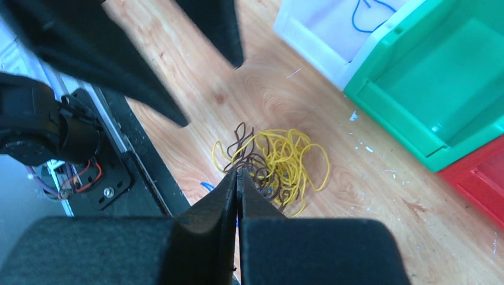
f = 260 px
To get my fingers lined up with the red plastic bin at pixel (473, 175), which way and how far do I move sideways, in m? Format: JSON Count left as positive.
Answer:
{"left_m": -0.199}
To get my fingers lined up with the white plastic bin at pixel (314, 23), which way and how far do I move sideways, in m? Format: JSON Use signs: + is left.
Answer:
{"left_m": -0.091}
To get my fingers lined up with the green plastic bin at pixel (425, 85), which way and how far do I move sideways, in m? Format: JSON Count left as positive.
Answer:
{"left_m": -0.205}
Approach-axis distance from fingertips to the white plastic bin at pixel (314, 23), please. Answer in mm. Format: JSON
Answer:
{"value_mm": 258}
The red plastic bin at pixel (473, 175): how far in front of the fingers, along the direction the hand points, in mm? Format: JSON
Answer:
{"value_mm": 38}
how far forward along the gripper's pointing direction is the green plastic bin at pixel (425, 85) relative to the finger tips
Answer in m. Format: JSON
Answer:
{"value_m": 0.152}
